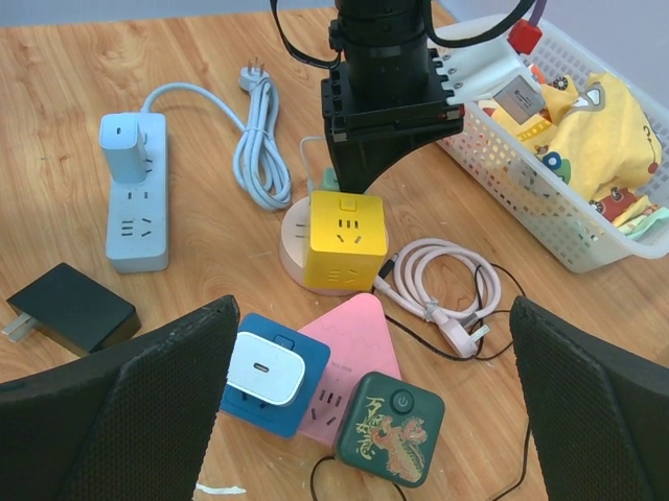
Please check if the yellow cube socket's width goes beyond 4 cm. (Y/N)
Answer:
Y
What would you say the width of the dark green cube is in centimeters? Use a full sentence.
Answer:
The dark green cube has a width of 5.7 cm.
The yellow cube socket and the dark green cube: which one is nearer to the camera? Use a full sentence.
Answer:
Depth-wise, of the yellow cube socket and the dark green cube, the nearer is the dark green cube.
